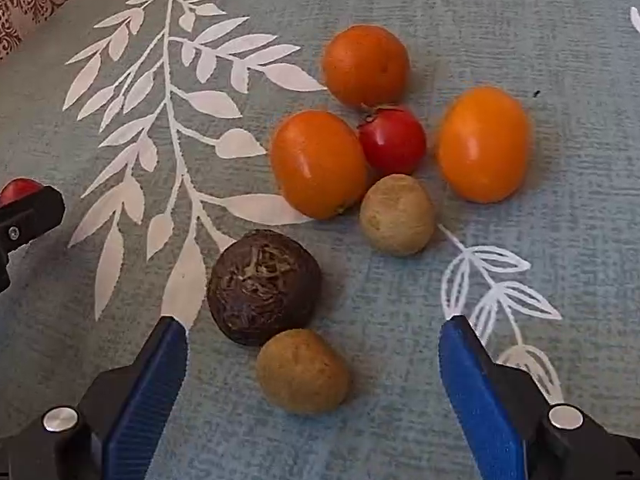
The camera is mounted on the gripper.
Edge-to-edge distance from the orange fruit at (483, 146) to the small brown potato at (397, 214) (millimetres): 12
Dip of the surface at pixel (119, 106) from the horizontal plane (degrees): 0
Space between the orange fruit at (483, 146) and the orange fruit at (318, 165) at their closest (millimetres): 26
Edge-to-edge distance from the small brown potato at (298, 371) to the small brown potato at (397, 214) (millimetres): 37
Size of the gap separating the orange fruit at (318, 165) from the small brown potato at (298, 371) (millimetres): 48
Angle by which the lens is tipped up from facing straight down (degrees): 35
